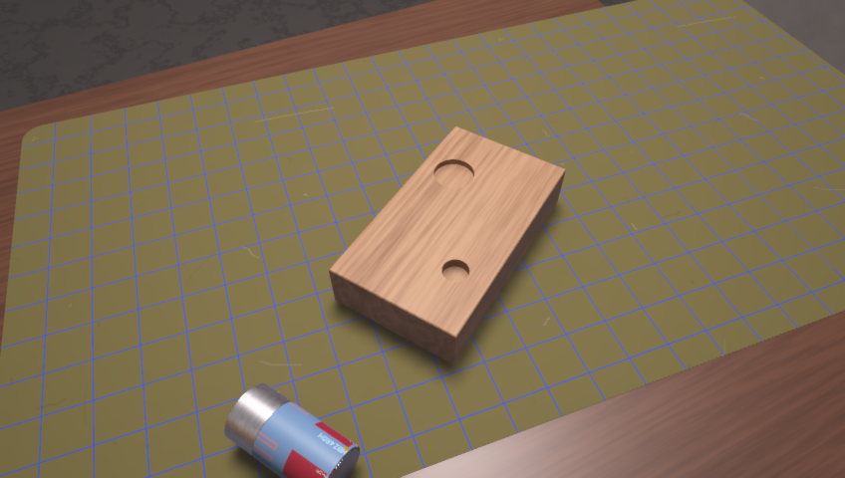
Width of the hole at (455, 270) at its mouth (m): 0.013
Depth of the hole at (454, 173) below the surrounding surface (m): 0.004
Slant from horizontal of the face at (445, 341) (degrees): 90
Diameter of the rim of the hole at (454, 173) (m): 0.022
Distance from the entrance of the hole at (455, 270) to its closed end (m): 0.006
